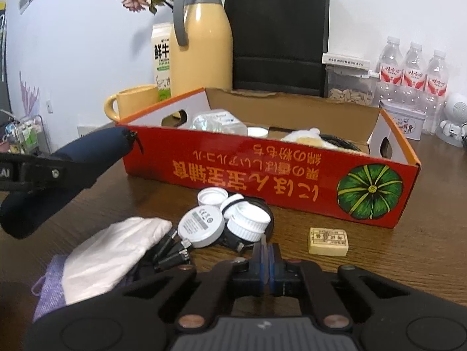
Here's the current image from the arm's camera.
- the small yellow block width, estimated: 22 mm
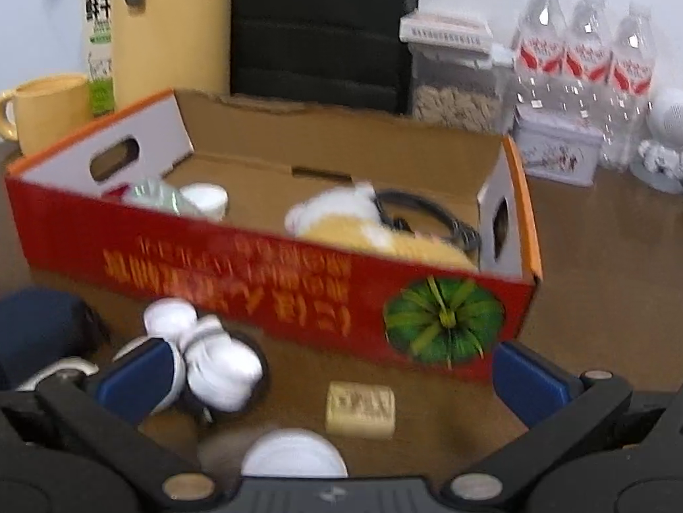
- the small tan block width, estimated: 31 mm
